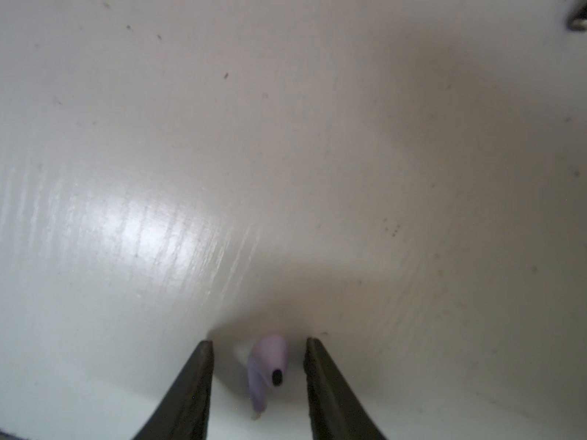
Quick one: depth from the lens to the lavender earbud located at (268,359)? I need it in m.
It's about 0.091 meters away.
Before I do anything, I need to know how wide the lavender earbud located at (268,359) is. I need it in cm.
About 1.5 centimeters across.
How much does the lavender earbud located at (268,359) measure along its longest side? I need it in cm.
Best guess, 3.0 centimeters.
